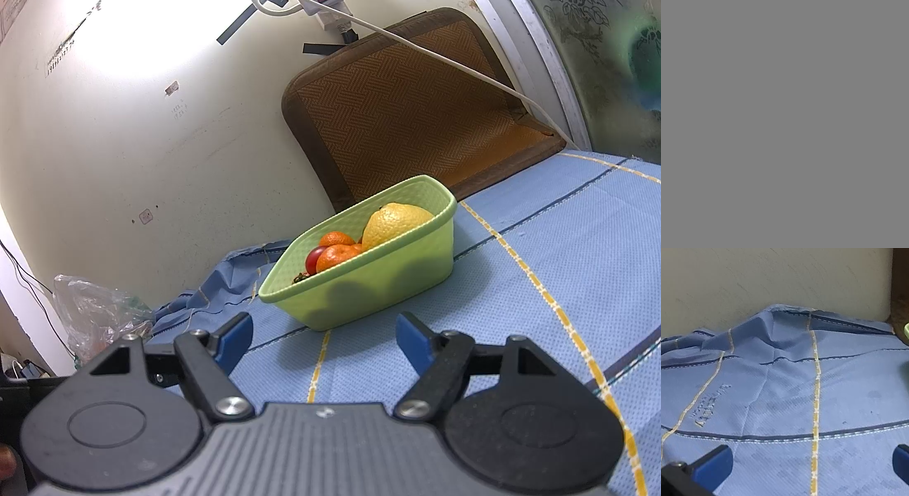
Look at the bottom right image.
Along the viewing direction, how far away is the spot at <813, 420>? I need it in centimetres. Looks like 24.3 centimetres.
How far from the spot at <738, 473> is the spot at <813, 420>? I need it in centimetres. Looks like 8.9 centimetres.
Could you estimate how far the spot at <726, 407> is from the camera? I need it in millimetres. Roughly 284 millimetres from the viewpoint.
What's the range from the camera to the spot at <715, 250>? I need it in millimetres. Depth: 406 millimetres.
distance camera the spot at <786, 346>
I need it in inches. Around 16.0 inches.
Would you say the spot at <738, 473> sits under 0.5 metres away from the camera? Yes
